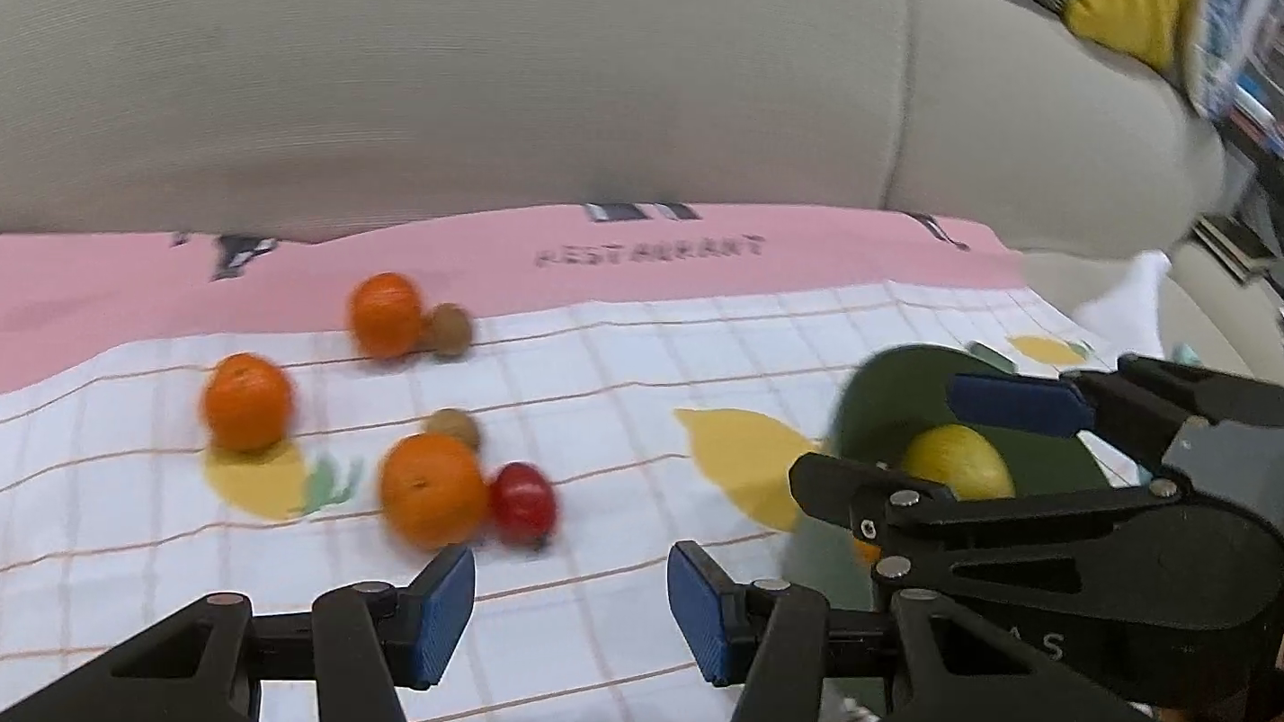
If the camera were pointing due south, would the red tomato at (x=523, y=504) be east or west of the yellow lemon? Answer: east
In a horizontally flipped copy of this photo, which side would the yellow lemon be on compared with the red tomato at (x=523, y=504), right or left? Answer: left
